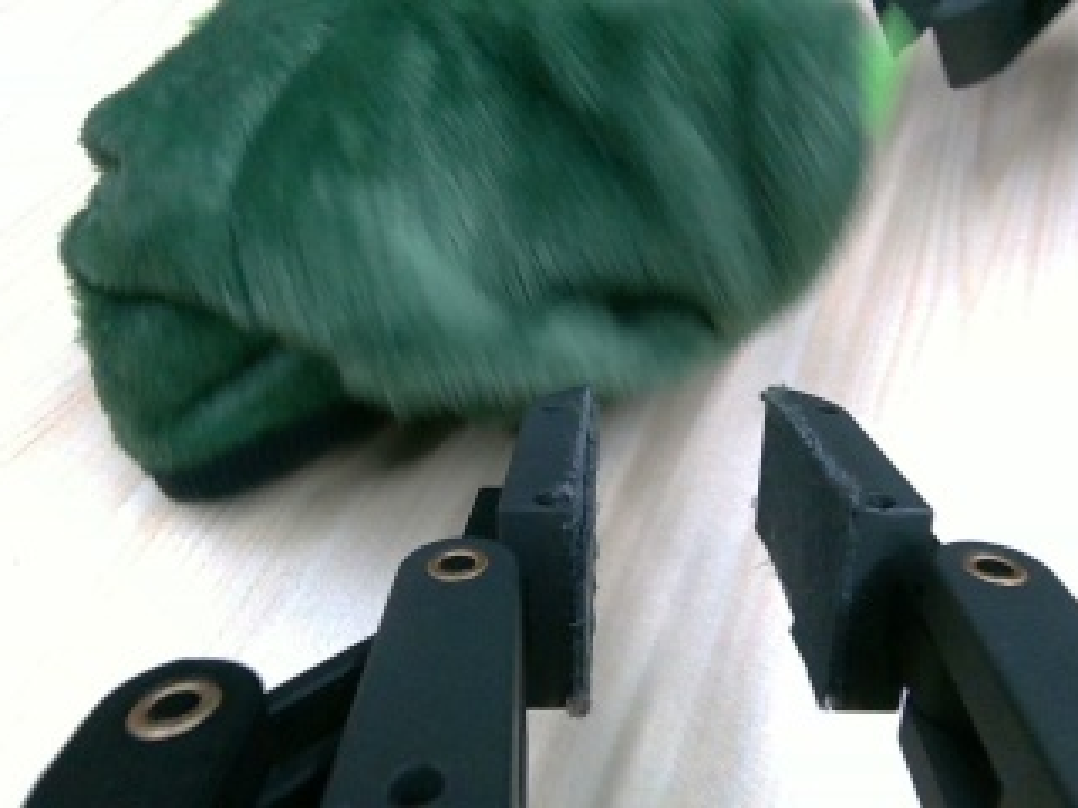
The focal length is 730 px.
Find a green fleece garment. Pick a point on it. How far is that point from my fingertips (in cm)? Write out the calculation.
Where the fingertips would meet: pixel (682, 446), depth ≈ 11.2 cm
Green fleece garment: pixel (456, 207), depth ≈ 13.1 cm
Forward = object depth − fingertip depth = 13.1 − 11.2 = 1.9 cm
Right of the fingertips ≈ -3.9 cm
Down from the fingertips ≈ -4.2 cm
Straight-line distance = √(forward² + right² + down²) = √(1.9² + (-3.9)² + (-4.2)²) = 6.0 cm
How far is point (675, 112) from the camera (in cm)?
12.8
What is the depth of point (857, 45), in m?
0.129
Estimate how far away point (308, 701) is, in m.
0.064
